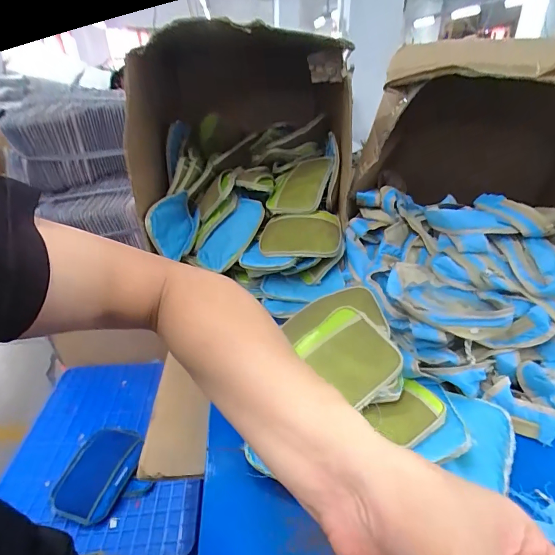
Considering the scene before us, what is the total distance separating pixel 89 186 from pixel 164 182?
18.39 inches

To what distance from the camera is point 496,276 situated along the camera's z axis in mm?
668

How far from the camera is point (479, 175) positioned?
3.683 feet

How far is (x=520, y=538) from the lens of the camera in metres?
0.19

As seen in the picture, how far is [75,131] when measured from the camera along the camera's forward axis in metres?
1.13

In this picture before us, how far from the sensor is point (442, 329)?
23.54 inches

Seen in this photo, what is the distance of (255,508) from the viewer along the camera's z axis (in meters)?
0.48

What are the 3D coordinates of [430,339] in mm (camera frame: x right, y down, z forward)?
(252, 102, 617)

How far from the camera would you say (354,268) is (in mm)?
808

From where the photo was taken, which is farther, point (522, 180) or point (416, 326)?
point (522, 180)

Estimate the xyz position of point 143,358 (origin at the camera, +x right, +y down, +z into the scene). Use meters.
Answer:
(-0.478, 0.286, 1.332)

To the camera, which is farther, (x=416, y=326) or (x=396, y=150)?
(x=396, y=150)

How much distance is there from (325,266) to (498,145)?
634 mm

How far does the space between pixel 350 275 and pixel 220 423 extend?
0.42 metres

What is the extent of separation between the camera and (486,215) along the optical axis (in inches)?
28.59

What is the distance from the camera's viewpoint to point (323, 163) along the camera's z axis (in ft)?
2.87

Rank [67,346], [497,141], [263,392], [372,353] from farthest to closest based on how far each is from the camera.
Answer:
[67,346] > [497,141] > [372,353] > [263,392]

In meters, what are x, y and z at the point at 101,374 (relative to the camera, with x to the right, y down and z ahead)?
(-0.528, 0.292, 1.128)

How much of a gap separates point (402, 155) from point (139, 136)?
0.68 metres

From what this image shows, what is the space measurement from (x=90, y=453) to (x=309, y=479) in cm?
88.5

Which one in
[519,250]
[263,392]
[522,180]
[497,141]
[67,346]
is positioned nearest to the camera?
[263,392]

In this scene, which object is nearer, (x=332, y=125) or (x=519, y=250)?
(x=519, y=250)

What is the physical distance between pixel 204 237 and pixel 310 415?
778 mm
